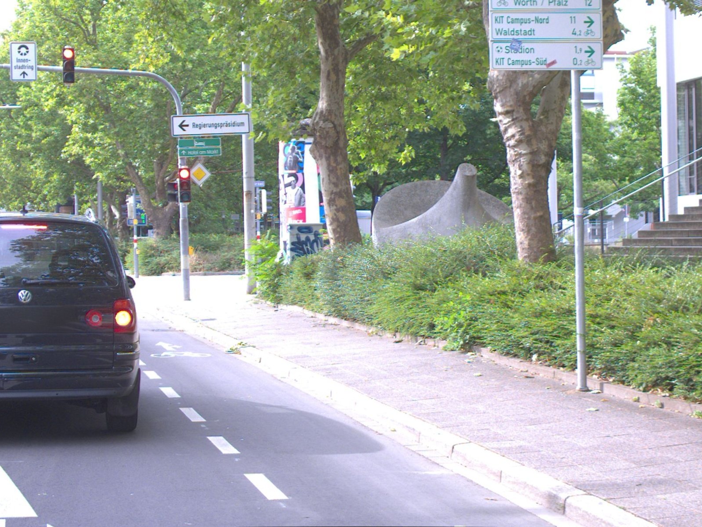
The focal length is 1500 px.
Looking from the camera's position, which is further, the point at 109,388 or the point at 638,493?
the point at 109,388

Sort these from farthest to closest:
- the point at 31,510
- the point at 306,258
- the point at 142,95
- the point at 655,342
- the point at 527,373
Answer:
the point at 142,95
the point at 306,258
the point at 527,373
the point at 655,342
the point at 31,510

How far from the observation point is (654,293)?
43.1ft

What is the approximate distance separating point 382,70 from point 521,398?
16.6 meters

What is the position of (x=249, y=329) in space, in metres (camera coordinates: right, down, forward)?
(-1.60, 1.03, 23.84)

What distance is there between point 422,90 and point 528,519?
22.8 meters

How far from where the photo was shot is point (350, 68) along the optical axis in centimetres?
2632

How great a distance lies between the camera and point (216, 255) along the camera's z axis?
2307 inches

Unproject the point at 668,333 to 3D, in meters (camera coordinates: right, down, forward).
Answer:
(2.59, 0.56, 12.26)

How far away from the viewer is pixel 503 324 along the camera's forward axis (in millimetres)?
15815

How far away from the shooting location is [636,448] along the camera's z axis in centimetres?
1002

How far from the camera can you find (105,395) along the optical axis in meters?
10.8

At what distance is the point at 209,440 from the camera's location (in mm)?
11645

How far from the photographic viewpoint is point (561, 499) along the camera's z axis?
336 inches

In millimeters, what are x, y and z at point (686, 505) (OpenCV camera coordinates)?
(1816, 1297, 8132)

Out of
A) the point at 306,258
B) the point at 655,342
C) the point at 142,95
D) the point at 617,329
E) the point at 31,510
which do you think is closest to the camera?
the point at 31,510

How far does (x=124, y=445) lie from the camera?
11.3 m

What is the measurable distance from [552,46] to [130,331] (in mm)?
4501

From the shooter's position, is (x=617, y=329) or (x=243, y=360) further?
(x=243, y=360)

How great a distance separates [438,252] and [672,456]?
34.8ft

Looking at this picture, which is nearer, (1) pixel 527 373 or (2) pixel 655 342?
(2) pixel 655 342

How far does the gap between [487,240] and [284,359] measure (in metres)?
3.58

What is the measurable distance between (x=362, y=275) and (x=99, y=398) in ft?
37.4
